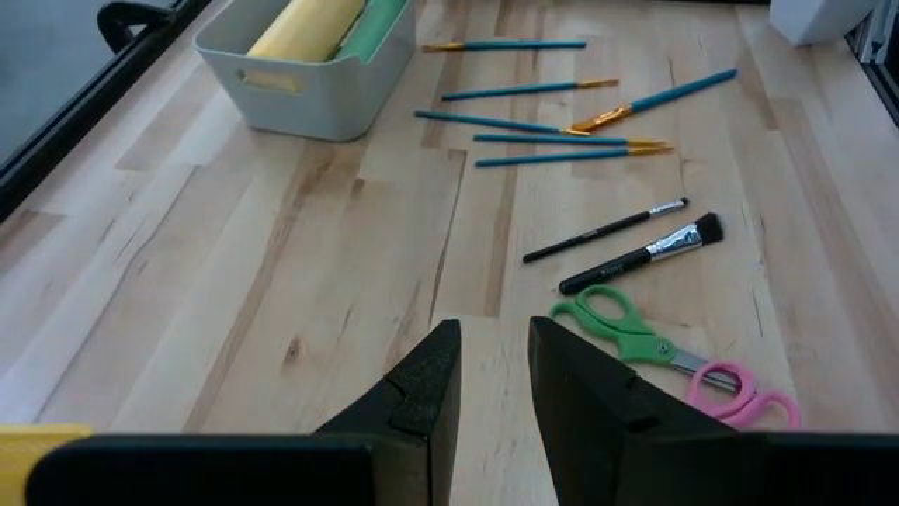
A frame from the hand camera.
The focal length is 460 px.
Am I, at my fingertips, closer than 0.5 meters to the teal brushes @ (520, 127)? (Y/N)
Y
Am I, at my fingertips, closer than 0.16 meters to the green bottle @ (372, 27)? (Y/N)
N
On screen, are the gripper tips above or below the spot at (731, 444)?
above
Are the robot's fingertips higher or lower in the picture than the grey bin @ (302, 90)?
lower
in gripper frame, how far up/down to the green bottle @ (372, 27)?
0.112 meters up
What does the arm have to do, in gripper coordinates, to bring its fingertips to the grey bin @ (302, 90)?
0.131 meters left, 0.057 meters up, 0.285 meters forward
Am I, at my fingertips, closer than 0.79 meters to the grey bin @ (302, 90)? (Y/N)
Y
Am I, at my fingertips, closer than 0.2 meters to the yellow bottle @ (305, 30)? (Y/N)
N
